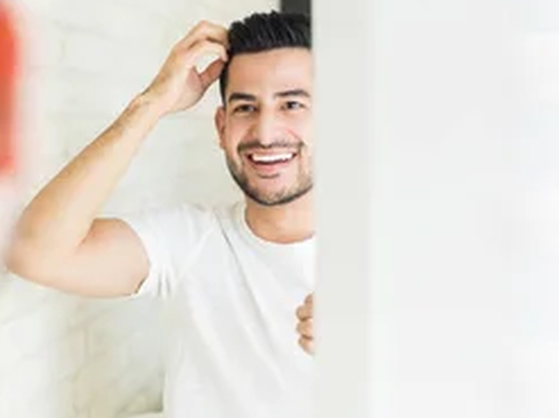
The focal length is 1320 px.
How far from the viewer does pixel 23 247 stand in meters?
2.04

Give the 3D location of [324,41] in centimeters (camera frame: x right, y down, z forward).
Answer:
(2, -9, 67)

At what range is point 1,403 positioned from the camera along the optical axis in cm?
208

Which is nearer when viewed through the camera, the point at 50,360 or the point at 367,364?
the point at 367,364

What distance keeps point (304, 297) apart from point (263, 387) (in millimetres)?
164

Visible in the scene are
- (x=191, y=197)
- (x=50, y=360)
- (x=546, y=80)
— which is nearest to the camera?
(x=546, y=80)

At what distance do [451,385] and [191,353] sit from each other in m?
1.59

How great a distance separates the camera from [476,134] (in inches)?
25.6

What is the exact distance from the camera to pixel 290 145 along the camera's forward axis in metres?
2.18

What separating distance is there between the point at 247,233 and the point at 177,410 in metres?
0.32

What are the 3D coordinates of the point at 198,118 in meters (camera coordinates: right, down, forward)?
(-0.20, -0.23, 3.28)

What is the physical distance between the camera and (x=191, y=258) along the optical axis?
224 centimetres

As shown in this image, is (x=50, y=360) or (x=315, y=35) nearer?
(x=315, y=35)

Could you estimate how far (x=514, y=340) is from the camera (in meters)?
0.65

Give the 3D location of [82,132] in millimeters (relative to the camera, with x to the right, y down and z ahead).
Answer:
(-365, -142, 2424)

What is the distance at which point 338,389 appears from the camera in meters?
0.68

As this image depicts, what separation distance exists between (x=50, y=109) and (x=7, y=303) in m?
0.35

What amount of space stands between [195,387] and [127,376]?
72cm

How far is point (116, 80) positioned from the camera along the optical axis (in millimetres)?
2632

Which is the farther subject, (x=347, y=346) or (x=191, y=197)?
(x=191, y=197)

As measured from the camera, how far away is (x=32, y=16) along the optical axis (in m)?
2.09

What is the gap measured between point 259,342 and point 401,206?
1.51 meters

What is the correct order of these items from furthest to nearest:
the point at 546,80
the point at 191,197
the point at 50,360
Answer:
the point at 191,197
the point at 50,360
the point at 546,80
